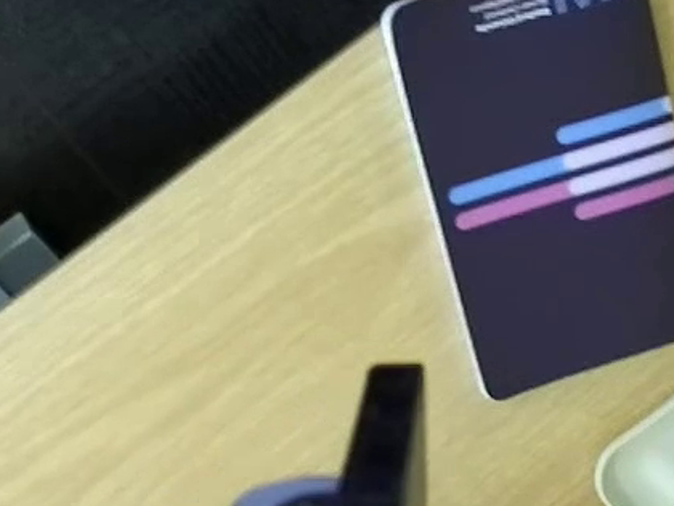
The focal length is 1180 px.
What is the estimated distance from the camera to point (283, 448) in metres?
0.621

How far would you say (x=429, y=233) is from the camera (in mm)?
605

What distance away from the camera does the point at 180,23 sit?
4.502 feet

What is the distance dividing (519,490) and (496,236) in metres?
0.145

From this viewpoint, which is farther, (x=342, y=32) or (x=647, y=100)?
(x=342, y=32)

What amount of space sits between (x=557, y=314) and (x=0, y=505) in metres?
0.293

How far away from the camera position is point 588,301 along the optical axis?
0.608 m

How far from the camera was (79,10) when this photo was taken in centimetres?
136.5

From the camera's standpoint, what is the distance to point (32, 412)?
0.608 meters

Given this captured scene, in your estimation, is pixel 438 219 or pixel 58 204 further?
pixel 58 204

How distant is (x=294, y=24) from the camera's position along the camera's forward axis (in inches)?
54.32

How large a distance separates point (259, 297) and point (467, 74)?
0.502ft

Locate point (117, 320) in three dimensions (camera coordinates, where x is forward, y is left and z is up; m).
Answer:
(0.602, 0.105, -0.033)

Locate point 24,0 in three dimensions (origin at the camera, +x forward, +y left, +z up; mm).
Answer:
(1360, 333, 274)

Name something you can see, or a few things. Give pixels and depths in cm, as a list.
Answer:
- small white tray (653, 484): 63.8 cm

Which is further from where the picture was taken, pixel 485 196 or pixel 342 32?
pixel 342 32

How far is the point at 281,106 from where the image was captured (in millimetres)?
589

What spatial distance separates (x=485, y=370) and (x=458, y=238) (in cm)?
7.2
